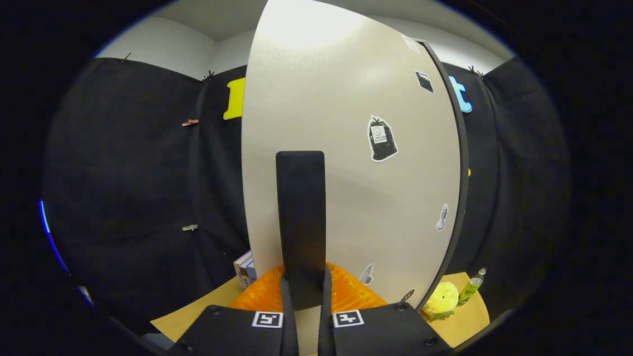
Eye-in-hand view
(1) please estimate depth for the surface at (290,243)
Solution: roughly 11.0 cm
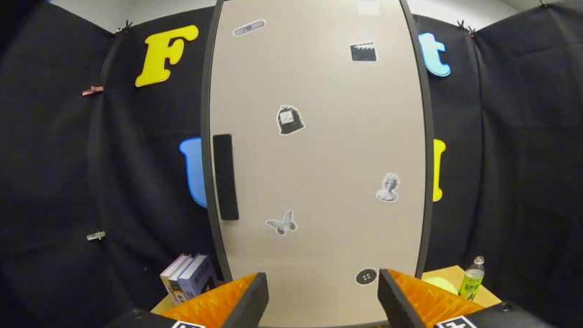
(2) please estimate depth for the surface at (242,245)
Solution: roughly 38.1 cm
